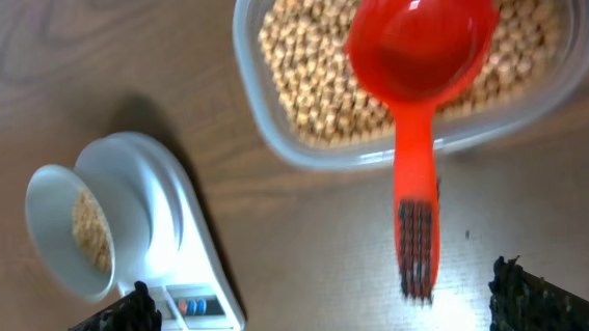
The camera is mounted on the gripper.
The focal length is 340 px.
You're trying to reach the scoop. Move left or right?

right

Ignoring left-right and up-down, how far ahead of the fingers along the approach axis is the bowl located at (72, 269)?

184 millimetres

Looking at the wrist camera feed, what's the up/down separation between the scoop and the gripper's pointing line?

65 millimetres up

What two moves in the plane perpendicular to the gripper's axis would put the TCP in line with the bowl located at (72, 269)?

231 millimetres left, then 135 millimetres down

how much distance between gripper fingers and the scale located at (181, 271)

272 millimetres

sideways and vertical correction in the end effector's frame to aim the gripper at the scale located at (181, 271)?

130 millimetres left, then 142 millimetres down

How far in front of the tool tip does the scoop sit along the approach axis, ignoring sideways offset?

110 millimetres

